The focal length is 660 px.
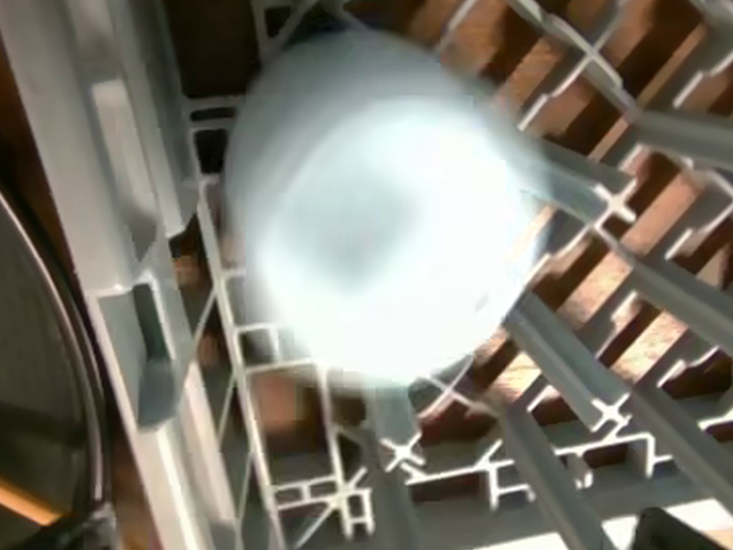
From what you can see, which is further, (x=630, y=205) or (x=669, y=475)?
(x=669, y=475)

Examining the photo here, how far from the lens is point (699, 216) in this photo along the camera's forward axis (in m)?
0.23

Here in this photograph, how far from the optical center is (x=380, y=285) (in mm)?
122

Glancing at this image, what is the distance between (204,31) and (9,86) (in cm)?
6.3

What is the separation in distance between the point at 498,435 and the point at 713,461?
0.08 meters

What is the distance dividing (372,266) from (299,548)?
0.584ft

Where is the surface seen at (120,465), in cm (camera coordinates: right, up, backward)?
(-9.4, -7.3, -24.9)

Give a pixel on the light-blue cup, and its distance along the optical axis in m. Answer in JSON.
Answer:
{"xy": [376, 208], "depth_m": 0.119}

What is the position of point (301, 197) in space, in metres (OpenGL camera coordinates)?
(-0.012, 0.014, -0.119)

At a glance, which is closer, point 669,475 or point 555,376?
point 555,376

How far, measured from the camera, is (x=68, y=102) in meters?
0.12

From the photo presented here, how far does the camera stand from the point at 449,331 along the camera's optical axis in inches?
5.02

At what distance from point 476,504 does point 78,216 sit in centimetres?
20.7

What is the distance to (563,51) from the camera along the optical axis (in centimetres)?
22.2

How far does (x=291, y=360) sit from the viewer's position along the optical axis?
232 millimetres

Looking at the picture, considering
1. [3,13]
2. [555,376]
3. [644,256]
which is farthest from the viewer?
[644,256]

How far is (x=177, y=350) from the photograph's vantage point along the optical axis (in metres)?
0.16

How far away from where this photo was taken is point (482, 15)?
21.6 cm
